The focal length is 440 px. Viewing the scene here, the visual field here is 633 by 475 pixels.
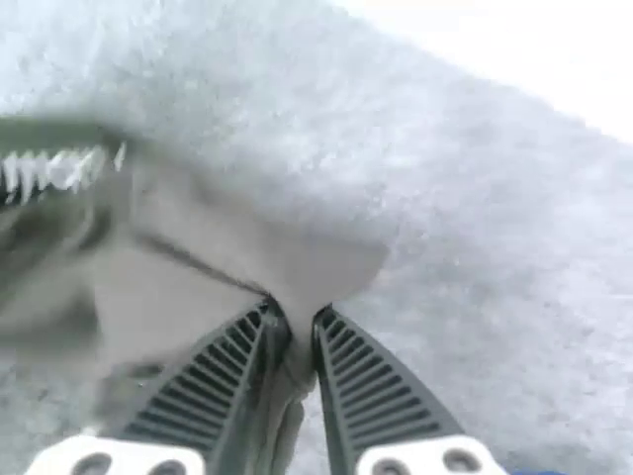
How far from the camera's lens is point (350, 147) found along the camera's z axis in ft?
0.94

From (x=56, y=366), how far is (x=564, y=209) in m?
0.31

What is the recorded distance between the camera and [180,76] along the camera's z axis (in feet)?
0.90

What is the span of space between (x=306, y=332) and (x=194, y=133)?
8.10 inches

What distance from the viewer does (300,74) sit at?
288mm

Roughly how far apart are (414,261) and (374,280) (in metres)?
0.03

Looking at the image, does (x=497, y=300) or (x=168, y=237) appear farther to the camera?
(x=497, y=300)

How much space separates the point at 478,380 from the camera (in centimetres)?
28.0

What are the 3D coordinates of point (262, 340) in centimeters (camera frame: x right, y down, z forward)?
(-1.3, 2.0, 8.8)

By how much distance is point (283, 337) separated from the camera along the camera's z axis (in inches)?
3.84

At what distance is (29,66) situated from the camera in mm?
257

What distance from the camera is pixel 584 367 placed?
0.969ft

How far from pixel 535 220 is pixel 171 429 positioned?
295 millimetres

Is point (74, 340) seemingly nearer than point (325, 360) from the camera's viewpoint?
No

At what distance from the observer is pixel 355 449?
0.06m

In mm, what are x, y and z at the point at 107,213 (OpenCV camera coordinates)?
(-88, -10, 180)

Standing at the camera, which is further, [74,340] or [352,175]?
[352,175]
